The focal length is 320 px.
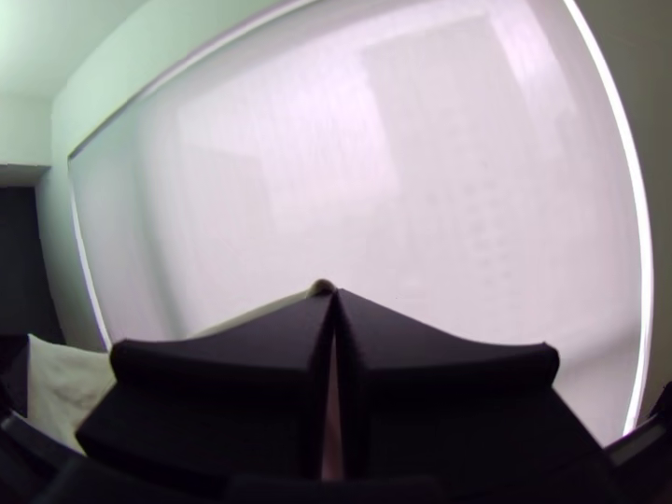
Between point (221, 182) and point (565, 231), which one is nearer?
point (565, 231)

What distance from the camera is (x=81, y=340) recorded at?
119.9cm

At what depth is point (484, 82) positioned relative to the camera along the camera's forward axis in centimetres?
57.5

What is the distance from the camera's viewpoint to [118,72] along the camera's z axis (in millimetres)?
858

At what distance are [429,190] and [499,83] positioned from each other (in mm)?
297

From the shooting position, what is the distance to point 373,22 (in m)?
0.610

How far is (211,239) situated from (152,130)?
1.369 feet

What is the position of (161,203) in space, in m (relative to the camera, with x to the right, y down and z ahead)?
(-0.538, -0.137, 0.872)

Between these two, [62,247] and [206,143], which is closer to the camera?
[206,143]

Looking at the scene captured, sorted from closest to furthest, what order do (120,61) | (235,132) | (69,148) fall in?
1. (235,132)
2. (120,61)
3. (69,148)

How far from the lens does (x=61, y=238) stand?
1.117 m

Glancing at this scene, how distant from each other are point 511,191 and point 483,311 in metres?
0.276

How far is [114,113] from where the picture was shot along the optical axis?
885 millimetres

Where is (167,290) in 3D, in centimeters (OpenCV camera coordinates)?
(-53.9, 13.7, 92.8)

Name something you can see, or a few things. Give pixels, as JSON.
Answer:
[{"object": "t-shirt", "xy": [64, 383]}]

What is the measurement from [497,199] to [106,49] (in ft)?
4.940

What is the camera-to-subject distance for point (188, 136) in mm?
804

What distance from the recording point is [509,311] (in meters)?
0.659
